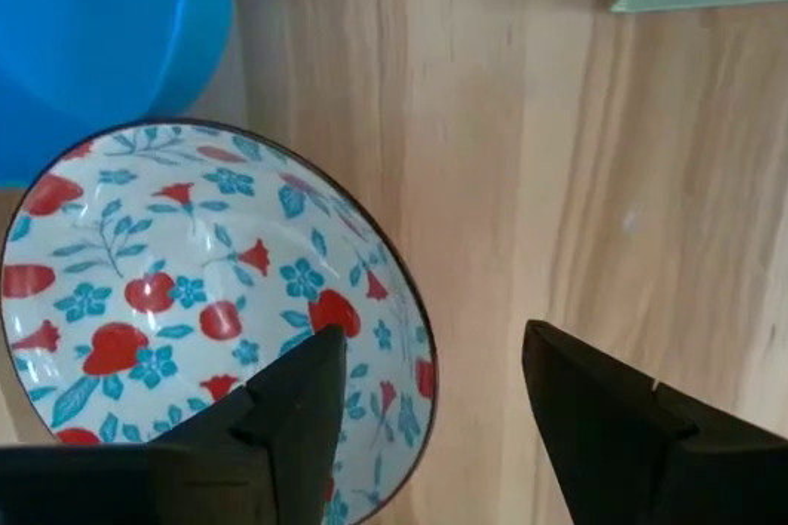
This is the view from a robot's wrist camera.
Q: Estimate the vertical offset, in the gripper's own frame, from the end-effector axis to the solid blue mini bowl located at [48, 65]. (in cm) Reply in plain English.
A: The gripper's vertical error to the solid blue mini bowl located at [48, 65], expressed in its own frame, is 6.1 cm up.
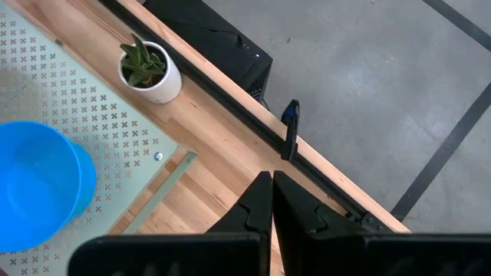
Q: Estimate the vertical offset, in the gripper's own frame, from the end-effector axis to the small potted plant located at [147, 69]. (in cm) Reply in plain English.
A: The gripper's vertical error to the small potted plant located at [147, 69], expressed in its own frame, is 2.5 cm up.
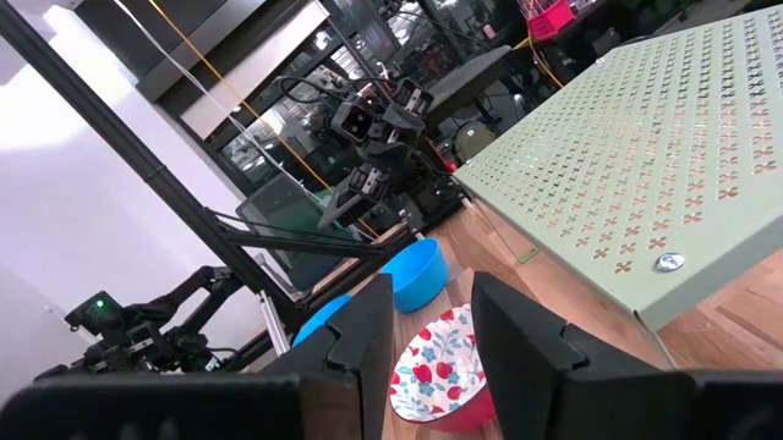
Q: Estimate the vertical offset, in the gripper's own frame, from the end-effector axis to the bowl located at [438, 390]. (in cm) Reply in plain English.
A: The gripper's vertical error to the bowl located at [438, 390], expressed in its own frame, is 21.4 cm down.
